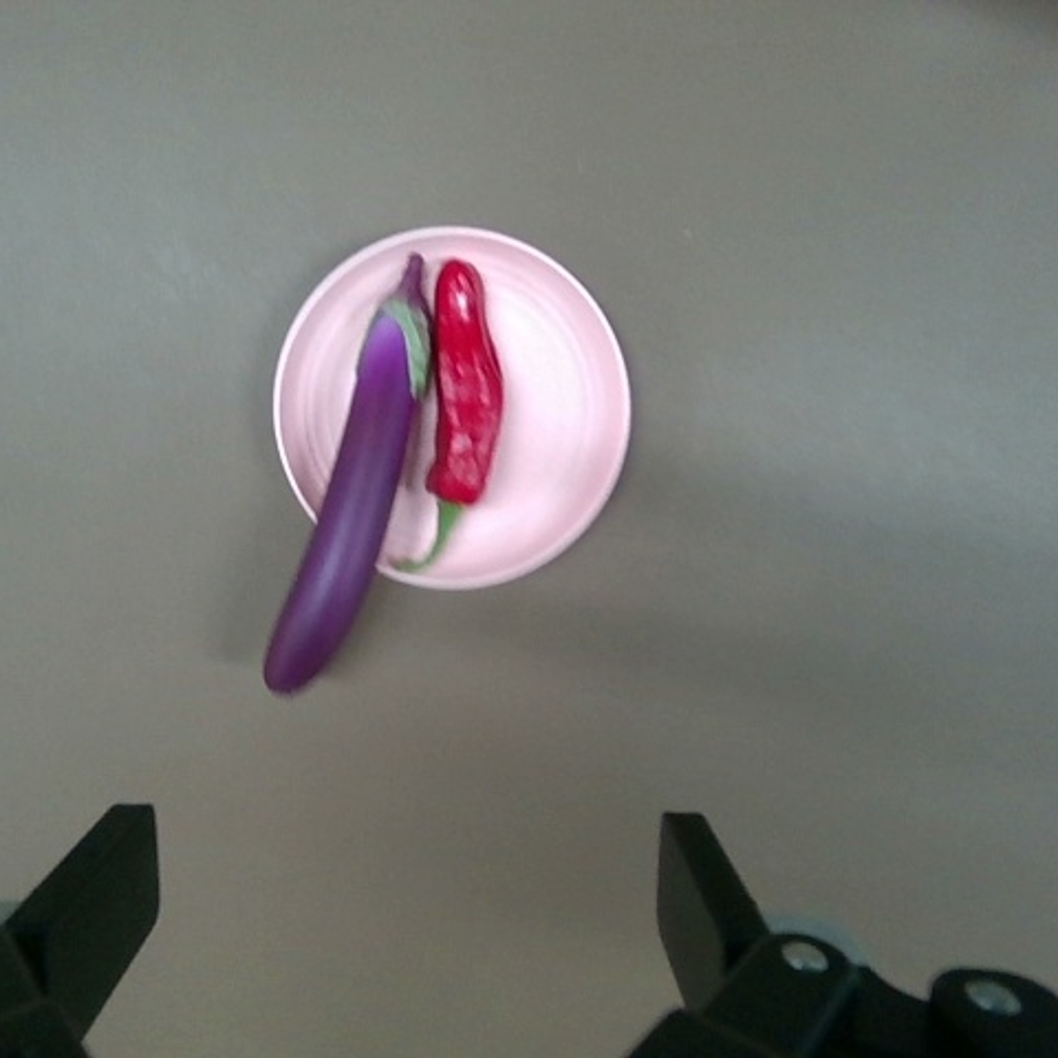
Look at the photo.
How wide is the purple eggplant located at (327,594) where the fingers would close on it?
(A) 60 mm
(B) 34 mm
B
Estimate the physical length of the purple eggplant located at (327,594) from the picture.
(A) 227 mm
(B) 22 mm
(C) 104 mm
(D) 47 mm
A
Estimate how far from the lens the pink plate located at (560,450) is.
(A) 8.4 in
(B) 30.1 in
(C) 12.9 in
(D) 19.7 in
D
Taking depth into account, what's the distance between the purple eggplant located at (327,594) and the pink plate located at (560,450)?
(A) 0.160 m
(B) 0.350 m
A
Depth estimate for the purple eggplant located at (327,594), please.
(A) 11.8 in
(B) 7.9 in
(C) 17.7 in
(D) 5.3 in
C
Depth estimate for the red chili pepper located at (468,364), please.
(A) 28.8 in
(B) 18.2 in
B
